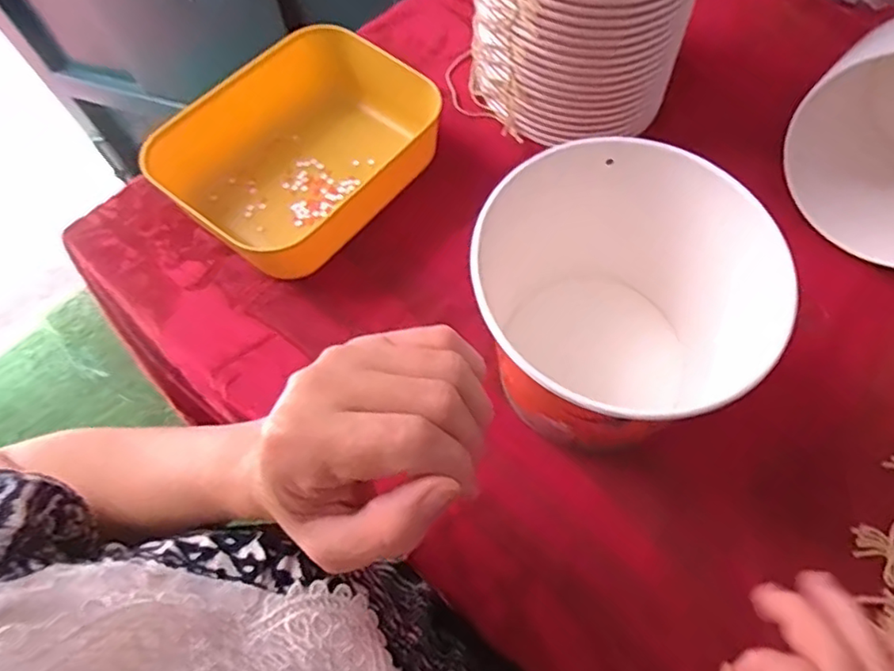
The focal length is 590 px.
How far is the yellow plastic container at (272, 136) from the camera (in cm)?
45.3
